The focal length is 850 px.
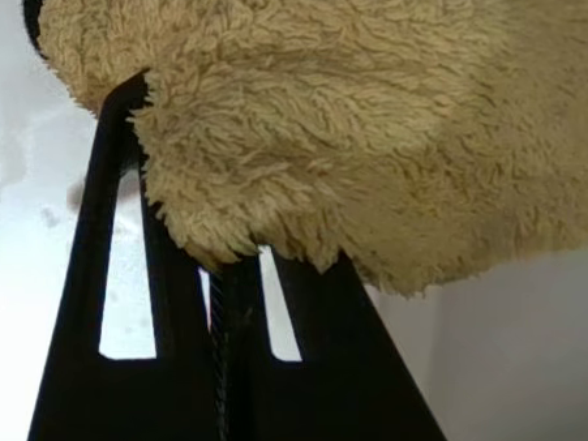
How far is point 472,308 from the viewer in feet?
1.050

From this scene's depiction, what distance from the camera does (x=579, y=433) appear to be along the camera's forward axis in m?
0.335

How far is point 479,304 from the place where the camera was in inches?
12.63

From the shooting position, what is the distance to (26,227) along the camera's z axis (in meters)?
0.306

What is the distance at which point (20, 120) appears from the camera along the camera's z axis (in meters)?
0.302

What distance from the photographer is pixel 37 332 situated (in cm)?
31.3

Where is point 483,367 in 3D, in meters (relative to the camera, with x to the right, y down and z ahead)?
(0.063, 0.050, 0.323)

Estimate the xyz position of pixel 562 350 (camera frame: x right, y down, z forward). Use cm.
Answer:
(9.1, 4.4, 33.1)

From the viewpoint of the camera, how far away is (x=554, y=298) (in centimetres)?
32.8

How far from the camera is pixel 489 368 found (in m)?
0.324

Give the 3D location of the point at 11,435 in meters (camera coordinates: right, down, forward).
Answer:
(-0.108, 0.082, 0.318)

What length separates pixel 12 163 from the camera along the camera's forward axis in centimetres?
30.4
